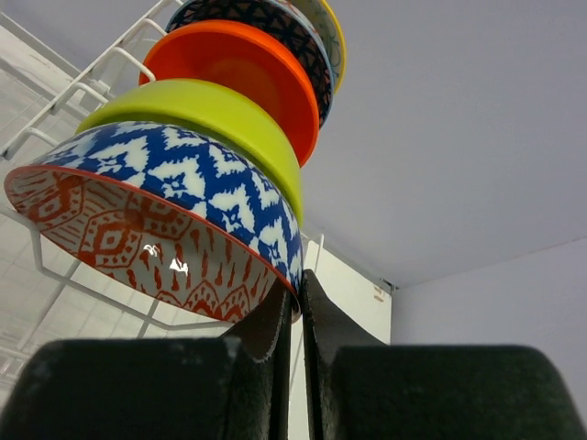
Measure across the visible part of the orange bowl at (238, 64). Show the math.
Actual size ≈ 9.4 cm
Edges: (172, 32), (319, 120)
Apparent size = √((319 - 172)² + (120 - 32)²) = 171 px
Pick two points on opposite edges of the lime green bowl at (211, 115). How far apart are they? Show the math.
Actual size ≈ 8.0 cm
Edges: (119, 97), (299, 171)
Apparent size = √((299 - 119)² + (171 - 97)²) = 195 px
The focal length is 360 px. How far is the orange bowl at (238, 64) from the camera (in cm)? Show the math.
Depth = focal length × actual size / apparent size = 360 × 9.4 / 171 = 19.8 cm
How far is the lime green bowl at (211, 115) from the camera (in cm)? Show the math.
Depth = focal length × actual size / apparent size = 360 × 8.0 / 195 = 14.8 cm
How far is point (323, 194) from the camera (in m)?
0.603
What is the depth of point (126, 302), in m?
0.402
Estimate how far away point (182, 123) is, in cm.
13.2
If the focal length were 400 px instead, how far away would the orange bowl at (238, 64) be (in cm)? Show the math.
Depth = focal length × actual size / apparent size = 400 × 9.4 / 171 = 22.0 cm
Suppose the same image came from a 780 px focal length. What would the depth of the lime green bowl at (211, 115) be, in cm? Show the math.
Depth = focal length × actual size / apparent size = 780 × 8.0 / 195 = 32.0 cm
